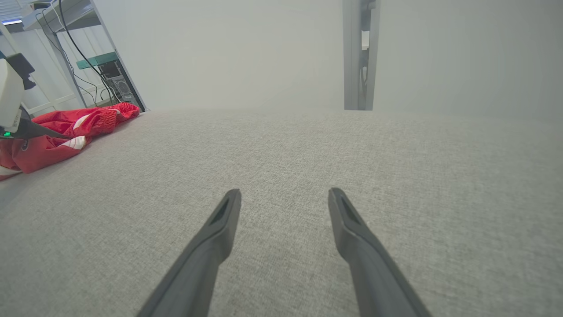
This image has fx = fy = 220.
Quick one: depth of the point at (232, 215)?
3.5 inches.
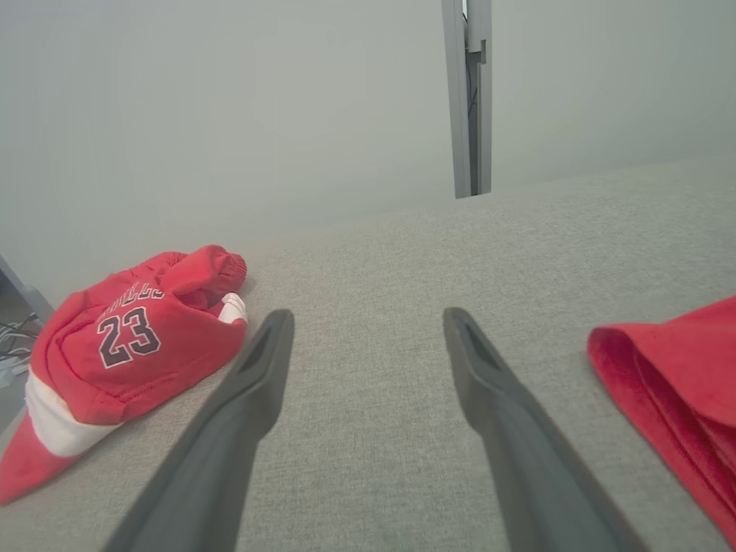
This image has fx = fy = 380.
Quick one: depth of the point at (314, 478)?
7.4 inches.
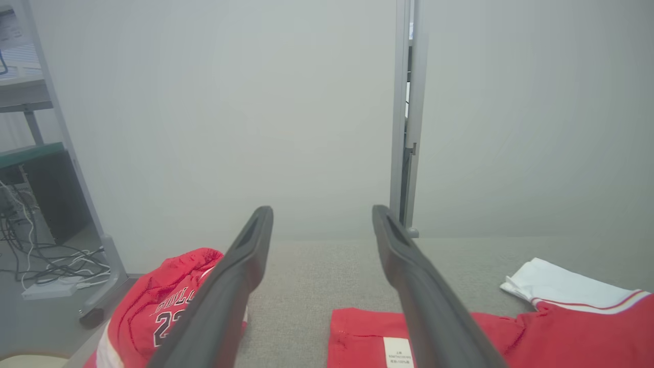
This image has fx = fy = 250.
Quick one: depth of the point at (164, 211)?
31.2 inches.
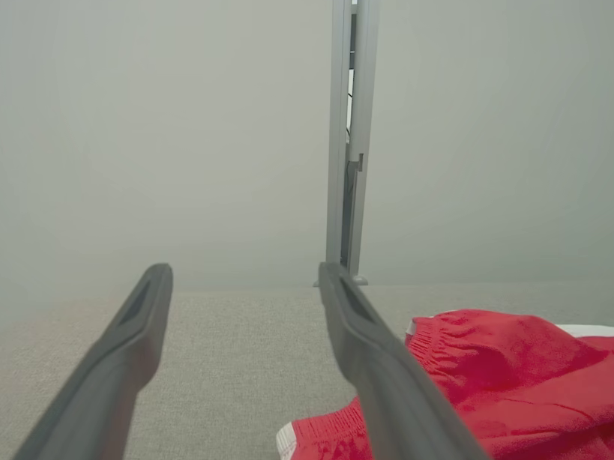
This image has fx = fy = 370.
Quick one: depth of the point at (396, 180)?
29.8 inches.
